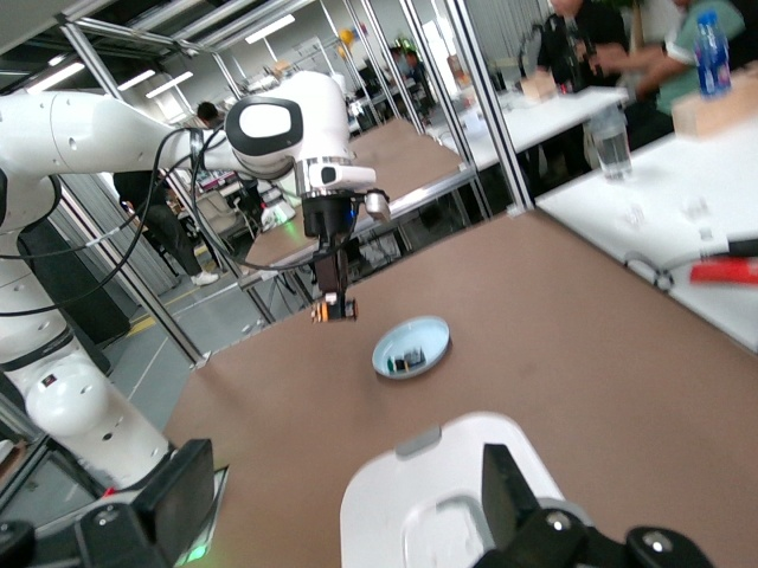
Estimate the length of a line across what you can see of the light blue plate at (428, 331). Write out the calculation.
True size ~ 17.8 cm
Opposite edges: (375, 366), (448, 329)
Size in pixels = sqrt((448 - 375)**2 + (366 - 329)**2) = 82 px
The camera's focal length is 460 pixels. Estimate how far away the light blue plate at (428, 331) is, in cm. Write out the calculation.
Distance = focal length * true size / size in pixels = 460 * 17.8 / 82 = 99.9 cm
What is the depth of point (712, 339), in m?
0.69
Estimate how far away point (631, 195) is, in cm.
119.0
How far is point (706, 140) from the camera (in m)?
1.27
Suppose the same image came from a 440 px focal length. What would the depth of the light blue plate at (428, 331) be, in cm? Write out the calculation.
Distance = focal length * true size / size in pixels = 440 * 17.8 / 82 = 95.5 cm
